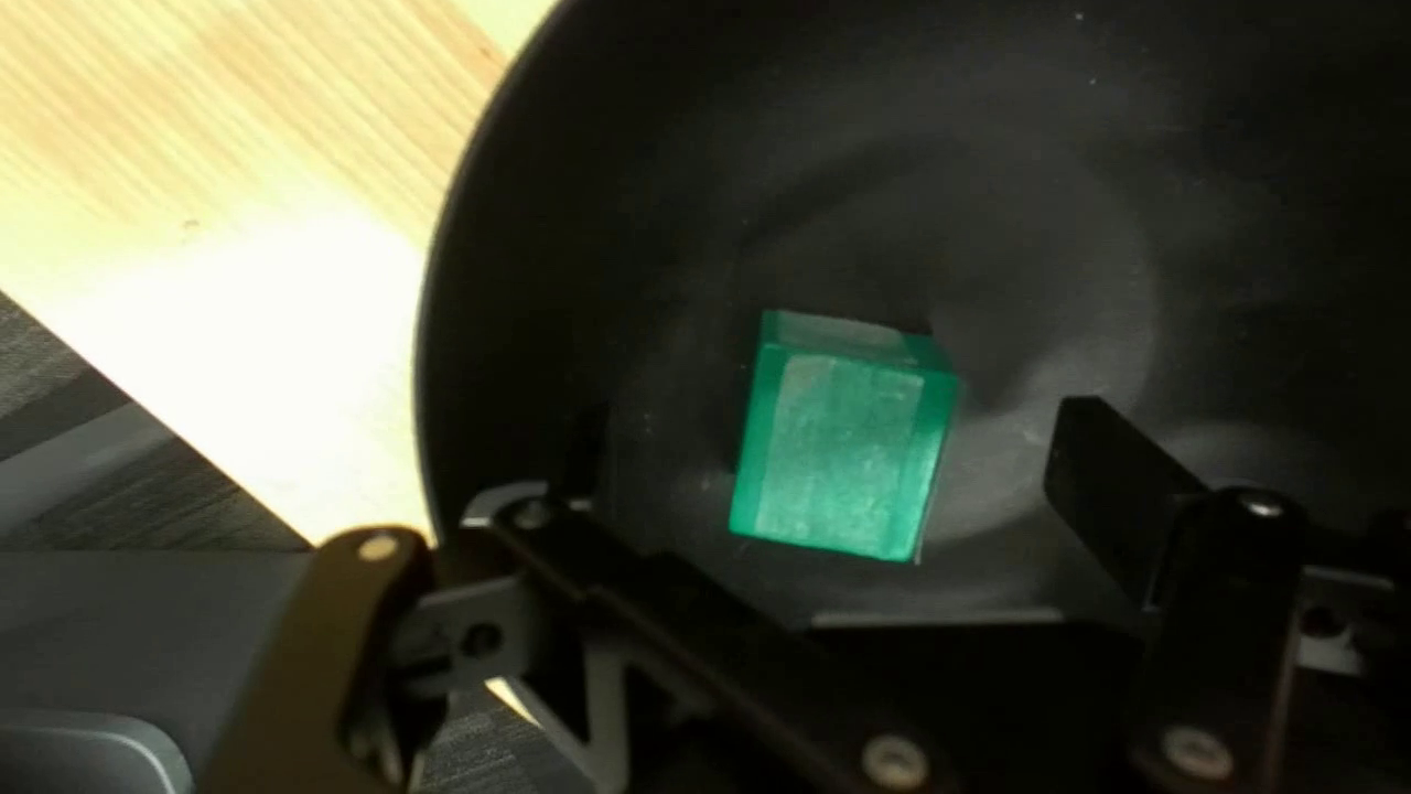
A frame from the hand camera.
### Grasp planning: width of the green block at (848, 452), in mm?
About 39 millimetres

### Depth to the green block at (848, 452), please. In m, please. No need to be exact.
About 0.16 metres

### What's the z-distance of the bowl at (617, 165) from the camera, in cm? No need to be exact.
About 15 centimetres

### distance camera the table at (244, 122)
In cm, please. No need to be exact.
About 19 centimetres

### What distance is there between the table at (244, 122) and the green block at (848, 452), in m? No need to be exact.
About 0.16 metres

